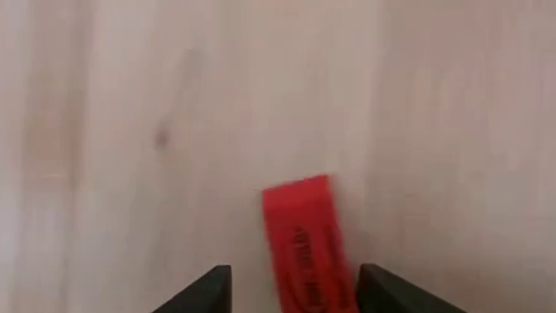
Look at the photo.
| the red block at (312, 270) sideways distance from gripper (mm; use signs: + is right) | +3 |
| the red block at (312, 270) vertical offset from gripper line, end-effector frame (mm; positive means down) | -3 |
